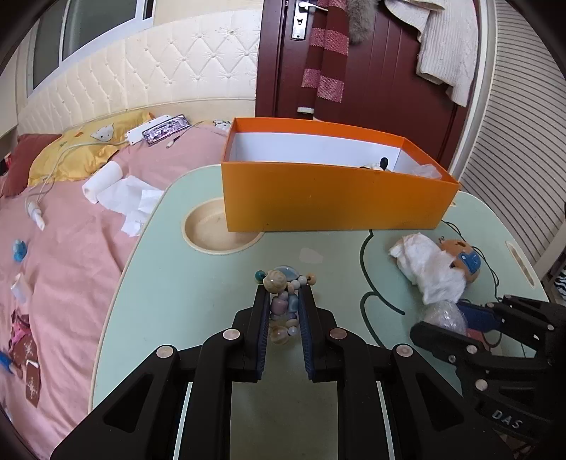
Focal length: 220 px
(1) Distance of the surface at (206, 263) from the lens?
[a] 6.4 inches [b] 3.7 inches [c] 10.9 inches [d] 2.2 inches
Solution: [a] 6.4 inches
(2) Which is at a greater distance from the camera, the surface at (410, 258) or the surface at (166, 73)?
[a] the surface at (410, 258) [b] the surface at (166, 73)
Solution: [b] the surface at (166, 73)
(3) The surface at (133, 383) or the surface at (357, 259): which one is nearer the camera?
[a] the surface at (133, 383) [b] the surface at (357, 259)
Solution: [a] the surface at (133, 383)
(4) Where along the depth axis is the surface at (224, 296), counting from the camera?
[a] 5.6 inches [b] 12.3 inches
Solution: [a] 5.6 inches
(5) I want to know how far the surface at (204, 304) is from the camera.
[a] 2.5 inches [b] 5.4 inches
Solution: [b] 5.4 inches
